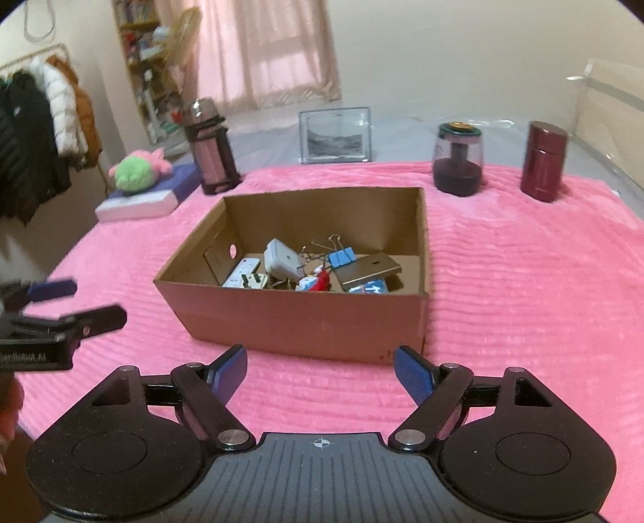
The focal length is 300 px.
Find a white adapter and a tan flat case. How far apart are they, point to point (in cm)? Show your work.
White adapter: at (282, 258), depth ≈ 46.7 cm
Tan flat case: at (370, 266), depth ≈ 45.3 cm
Gap in the image plane ≈ 13.6 cm
Depth gap = 46.7 − 45.3 = 1.4 cm
Distance = √(gap in the image plane² + depth gap²) = √(13.6² + 1.4²) = 13.7 cm
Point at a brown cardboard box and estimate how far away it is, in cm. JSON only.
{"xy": [306, 318], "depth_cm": 31.9}
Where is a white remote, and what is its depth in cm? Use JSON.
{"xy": [244, 272], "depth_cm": 51.7}
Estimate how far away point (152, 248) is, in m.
0.67
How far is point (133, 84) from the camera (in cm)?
147.7
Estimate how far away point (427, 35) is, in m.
0.94
